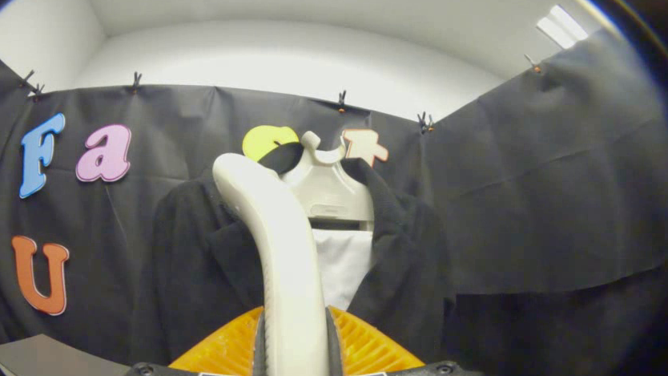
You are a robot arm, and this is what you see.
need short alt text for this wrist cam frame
Dark jacket on a hanger against a black backdrop
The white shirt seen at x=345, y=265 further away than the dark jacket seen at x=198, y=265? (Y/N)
Y
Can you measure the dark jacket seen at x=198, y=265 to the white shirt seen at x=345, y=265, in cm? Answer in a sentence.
The distance separating the dark jacket seen at x=198, y=265 and the white shirt seen at x=345, y=265 is roughly 15.0 centimeters.
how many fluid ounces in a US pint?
There are 16 US fluid ounces in a US pint.
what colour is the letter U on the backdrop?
The letter U is orange.
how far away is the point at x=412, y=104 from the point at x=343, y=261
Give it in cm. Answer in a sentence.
The vector from the point at x=343, y=261 to the point at x=412, y=104 has a length of 119.5 centimeters.
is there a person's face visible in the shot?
No, there's no face in view.
